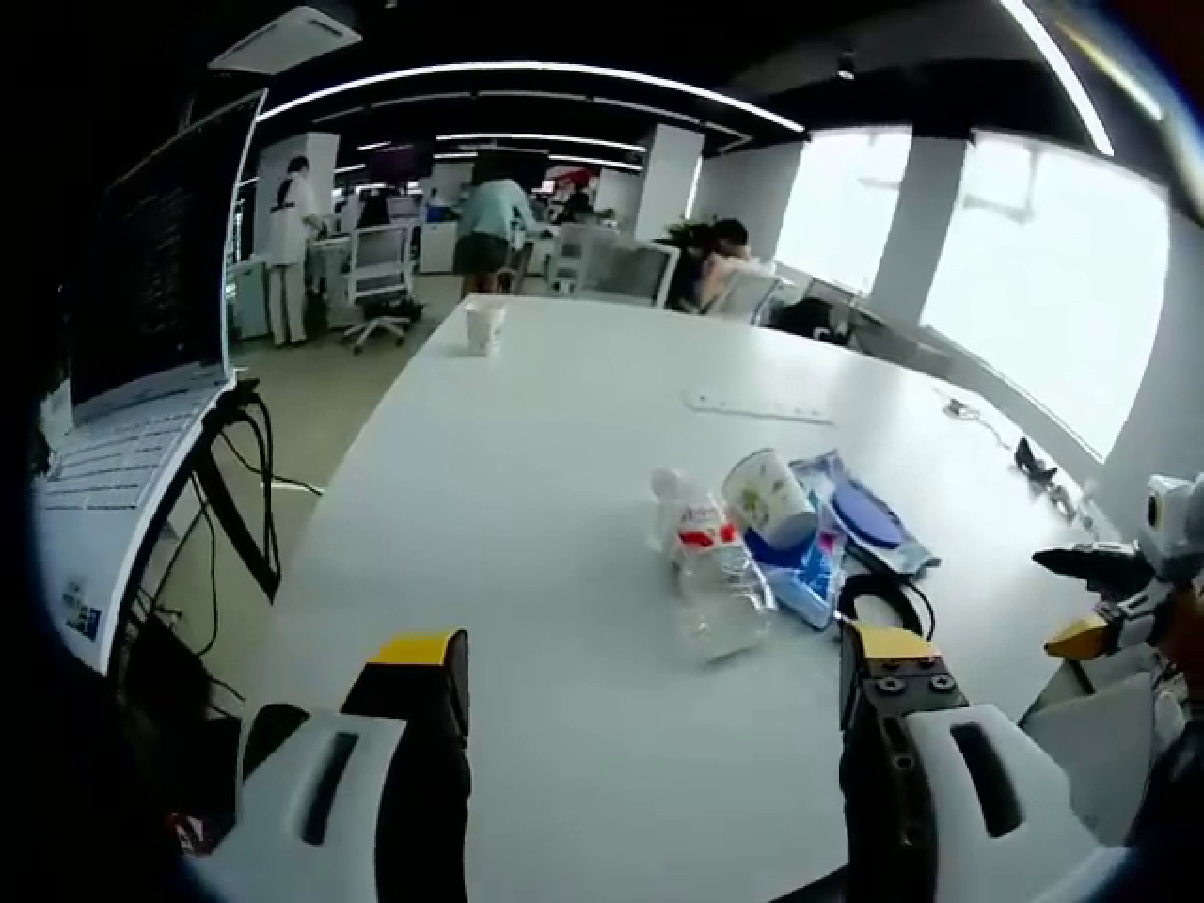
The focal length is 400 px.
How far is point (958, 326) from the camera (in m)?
1.975
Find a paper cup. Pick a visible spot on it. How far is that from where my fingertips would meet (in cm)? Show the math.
Where the fingertips would meet: pixel (633, 617), depth ≈ 12.4 cm
Paper cup: pixel (762, 490), depth ≈ 35.0 cm
Ahead = object depth − fingertip depth = 35.0 − 12.4 = 22.6 cm
Right of the fingertips ≈ 11.3 cm
Down from the fingertips ≈ -2.7 cm
Straight-line distance = √(ahead² + right² + down²) = √(22.6² + 11.3² + (-2.7)²) = 25.4 cm
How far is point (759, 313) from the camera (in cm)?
212.2
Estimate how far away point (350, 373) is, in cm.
201.5
